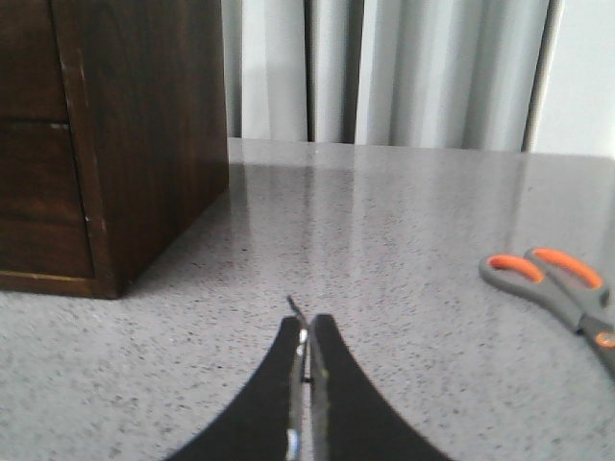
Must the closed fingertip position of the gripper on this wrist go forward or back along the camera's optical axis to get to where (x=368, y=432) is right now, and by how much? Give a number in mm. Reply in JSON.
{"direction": "back", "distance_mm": 49}

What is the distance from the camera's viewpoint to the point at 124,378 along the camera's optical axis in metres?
0.244

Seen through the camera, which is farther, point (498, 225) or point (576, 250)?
point (498, 225)

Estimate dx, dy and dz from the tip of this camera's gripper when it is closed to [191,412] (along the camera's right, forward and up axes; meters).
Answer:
(-0.057, 0.106, -0.059)

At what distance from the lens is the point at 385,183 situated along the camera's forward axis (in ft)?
1.852

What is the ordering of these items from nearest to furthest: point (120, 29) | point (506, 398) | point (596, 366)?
point (506, 398), point (596, 366), point (120, 29)

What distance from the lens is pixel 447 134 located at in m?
0.738

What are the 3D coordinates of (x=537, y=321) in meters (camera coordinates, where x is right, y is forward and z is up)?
(0.142, 0.298, -0.063)

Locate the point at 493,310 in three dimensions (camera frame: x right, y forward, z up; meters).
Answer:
(0.119, 0.308, -0.059)

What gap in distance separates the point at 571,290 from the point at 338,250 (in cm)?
16.8

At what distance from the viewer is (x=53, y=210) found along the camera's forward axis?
0.292m

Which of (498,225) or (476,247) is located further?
(498,225)

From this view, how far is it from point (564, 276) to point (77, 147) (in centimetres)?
34.0

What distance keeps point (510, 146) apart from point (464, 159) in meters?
0.110

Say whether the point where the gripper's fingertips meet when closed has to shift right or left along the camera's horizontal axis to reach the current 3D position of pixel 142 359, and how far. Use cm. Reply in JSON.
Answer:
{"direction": "left", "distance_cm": 9.2}

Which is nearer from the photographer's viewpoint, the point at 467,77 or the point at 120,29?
the point at 120,29

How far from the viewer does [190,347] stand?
0.881ft

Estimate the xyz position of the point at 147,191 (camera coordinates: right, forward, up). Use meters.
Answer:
(-0.118, 0.340, 0.021)

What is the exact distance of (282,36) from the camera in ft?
2.286

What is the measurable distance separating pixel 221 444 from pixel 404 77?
0.729 m

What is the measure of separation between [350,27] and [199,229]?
17.06 inches

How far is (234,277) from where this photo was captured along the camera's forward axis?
34.5 cm

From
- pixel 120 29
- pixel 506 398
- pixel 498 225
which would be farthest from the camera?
pixel 498 225

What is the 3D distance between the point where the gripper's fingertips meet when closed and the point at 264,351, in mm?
156

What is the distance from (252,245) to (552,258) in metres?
0.238

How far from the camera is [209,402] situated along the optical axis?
0.752ft

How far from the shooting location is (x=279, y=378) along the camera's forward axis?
8.4cm
